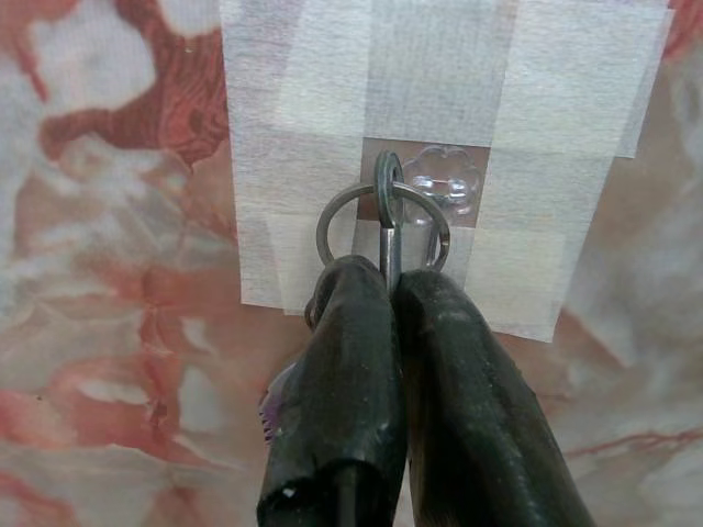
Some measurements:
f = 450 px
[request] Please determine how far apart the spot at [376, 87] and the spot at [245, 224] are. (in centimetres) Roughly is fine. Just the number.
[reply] 5
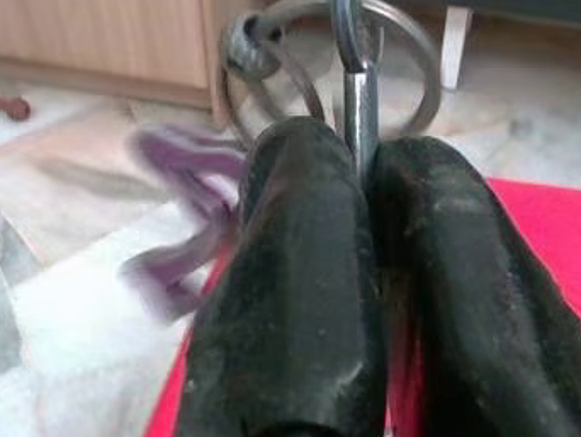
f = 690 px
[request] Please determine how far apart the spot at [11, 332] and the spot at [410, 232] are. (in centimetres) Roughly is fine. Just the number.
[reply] 91
